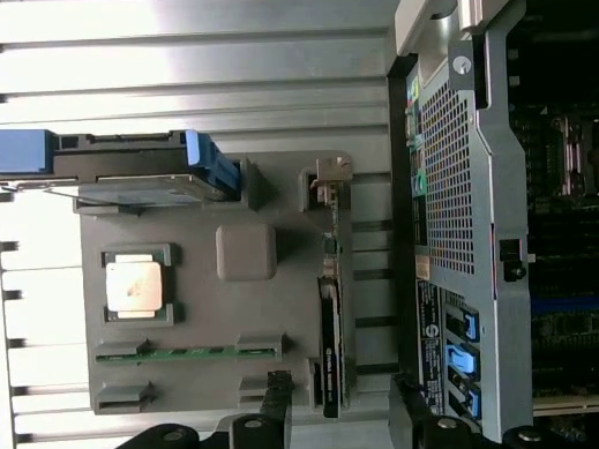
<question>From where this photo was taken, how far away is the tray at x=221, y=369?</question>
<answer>around 369 mm</answer>
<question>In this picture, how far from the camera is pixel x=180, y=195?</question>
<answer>around 299 mm</answer>
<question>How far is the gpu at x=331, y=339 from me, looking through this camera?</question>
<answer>around 293 mm</answer>
